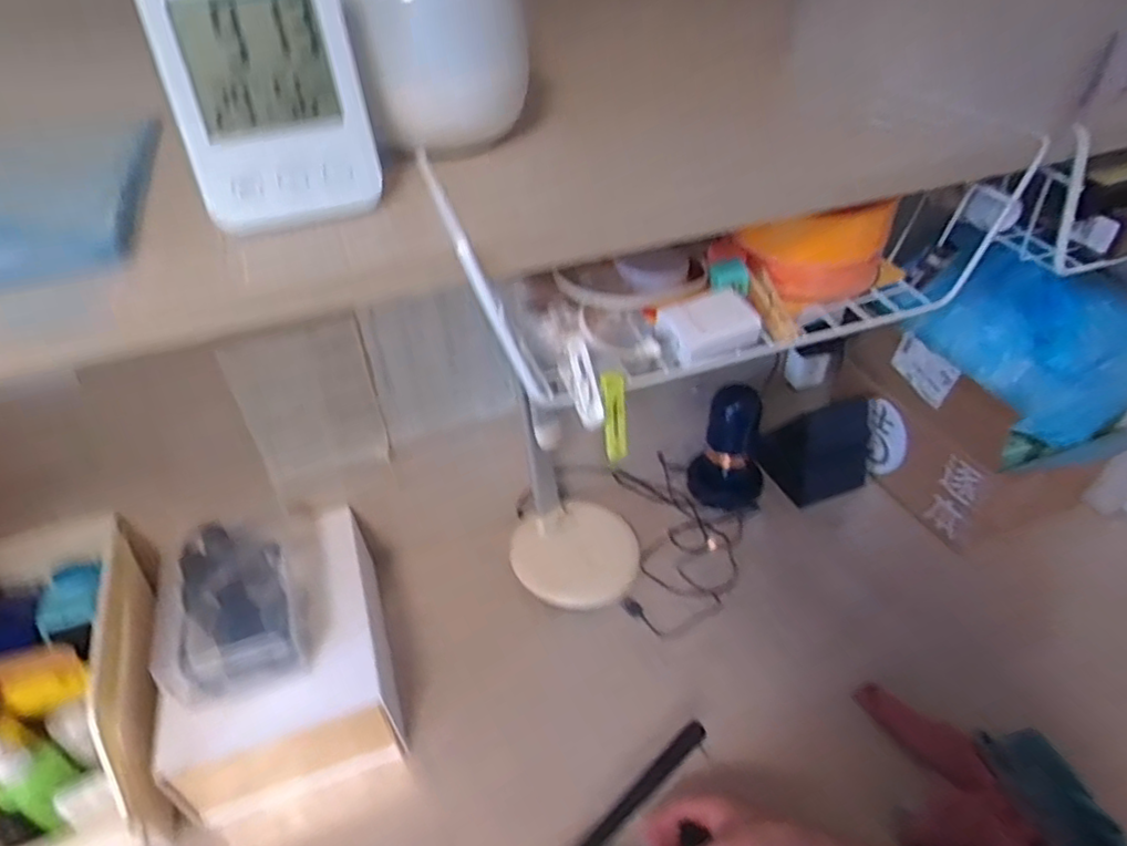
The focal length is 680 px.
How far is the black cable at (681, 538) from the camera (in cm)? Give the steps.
Opposite edges: (662, 452), (662, 638)
Real span ~ 22.7 cm
Span in the image = 638 - 452 = 186 px
Distance from the camera = focal length * real span / span in the image = 680 * 22.7 / 186 = 83.0 cm
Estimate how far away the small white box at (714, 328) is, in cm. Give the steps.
Opposite edges: (661, 344), (756, 311)
Real span ~ 6.4 cm
Span in the image = sqrt((756 - 661)**2 + (344 - 311)**2) = 101 px
Distance from the camera = focal length * real span / span in the image = 680 * 6.4 / 101 = 43.1 cm
